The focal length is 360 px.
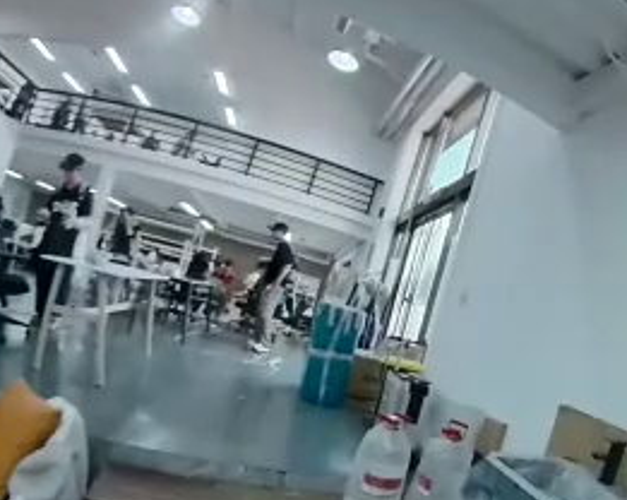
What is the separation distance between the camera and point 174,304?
607.1cm

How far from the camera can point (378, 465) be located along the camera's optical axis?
1.46m

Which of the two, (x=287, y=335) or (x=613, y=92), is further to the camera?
(x=287, y=335)

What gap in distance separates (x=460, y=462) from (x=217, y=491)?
1.21 metres

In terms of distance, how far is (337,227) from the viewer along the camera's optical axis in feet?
25.13

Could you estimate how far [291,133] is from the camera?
25.297 ft

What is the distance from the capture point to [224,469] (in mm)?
1660

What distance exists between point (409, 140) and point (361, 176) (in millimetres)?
1223

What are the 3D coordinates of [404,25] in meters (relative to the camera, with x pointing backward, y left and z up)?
(-1.838, -0.390, 1.191)

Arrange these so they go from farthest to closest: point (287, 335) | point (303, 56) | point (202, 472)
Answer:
point (303, 56)
point (287, 335)
point (202, 472)

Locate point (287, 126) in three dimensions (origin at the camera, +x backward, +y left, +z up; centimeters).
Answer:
(-770.8, 58.0, 245.8)

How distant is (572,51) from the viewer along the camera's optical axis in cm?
173.9

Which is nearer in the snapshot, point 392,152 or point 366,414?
point 366,414

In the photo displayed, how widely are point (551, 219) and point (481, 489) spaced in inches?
64.74

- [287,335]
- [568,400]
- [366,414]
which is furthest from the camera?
[287,335]

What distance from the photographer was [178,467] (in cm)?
164.1

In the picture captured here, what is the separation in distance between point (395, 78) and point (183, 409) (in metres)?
6.73

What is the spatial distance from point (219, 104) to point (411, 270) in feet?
17.02

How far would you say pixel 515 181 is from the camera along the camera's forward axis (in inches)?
97.34

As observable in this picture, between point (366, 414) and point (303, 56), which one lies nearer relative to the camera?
point (366, 414)

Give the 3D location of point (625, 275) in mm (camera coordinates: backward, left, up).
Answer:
(-1189, -1305, -29)

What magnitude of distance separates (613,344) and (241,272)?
22.770 ft

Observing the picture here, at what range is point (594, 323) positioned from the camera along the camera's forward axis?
1.28 m
